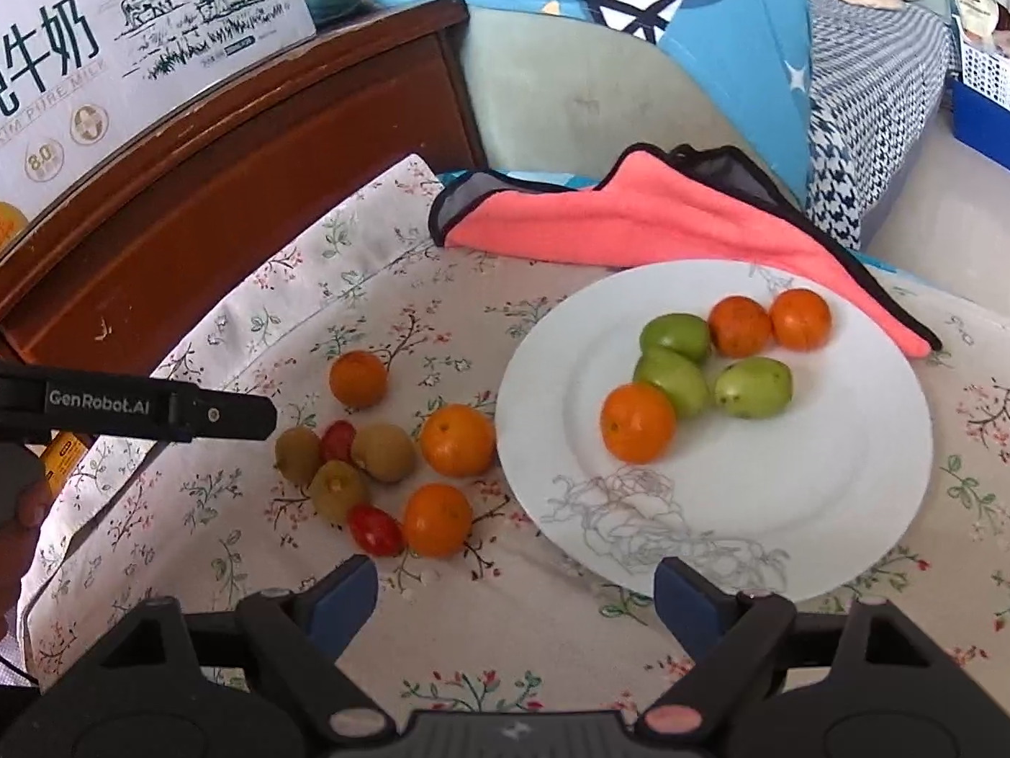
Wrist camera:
**Question:** What's the camera depth reading for the pink towel?
**Answer:** 30.3 cm.

**Question:** Am I right that the lone orange is wider than 1.5 cm? Answer yes or no.
**Answer:** Yes.

**Question:** How far away from the viewer does the lone orange sit?
**Answer:** 27.5 cm.

